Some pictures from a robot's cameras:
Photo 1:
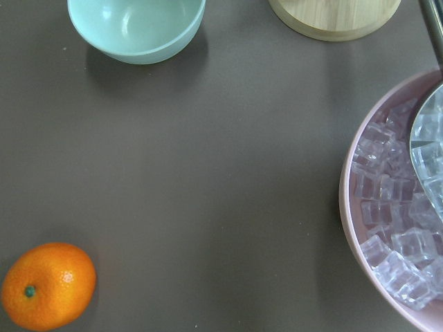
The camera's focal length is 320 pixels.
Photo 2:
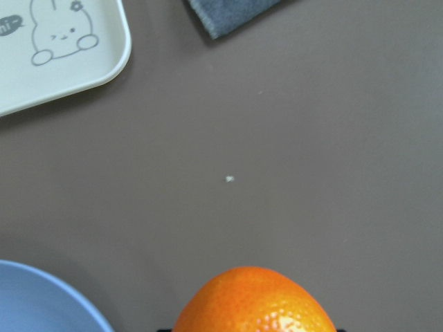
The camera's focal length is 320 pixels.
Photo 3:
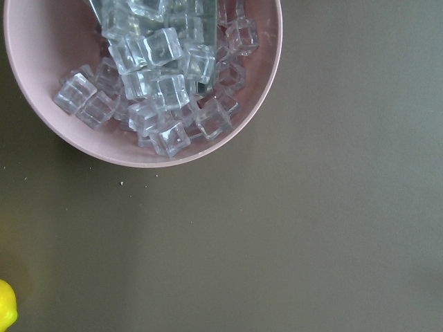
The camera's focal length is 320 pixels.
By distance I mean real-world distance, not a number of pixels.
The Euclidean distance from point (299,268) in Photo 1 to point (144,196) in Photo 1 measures 16.7 cm.
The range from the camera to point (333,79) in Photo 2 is 23.8 cm.
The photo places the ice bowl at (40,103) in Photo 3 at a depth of 23.5 cm.
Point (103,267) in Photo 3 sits 33.3 cm from the camera.
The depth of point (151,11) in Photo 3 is 22.7 cm.
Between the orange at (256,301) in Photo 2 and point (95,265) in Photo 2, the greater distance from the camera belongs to point (95,265) in Photo 2.
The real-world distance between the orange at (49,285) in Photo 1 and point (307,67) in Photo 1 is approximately 32.0 cm.
